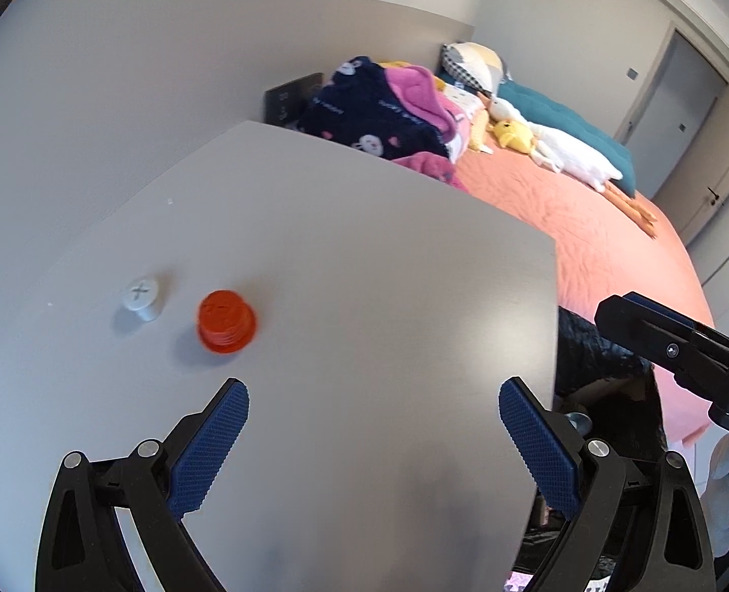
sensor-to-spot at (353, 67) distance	44.5 cm.
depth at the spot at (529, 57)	175.0 cm.
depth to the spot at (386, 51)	72.5 cm.
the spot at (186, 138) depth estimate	32.6 cm.
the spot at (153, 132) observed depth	27.0 cm.
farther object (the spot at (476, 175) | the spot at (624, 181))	The spot at (624, 181).
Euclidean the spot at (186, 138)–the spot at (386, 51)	72.4 cm.
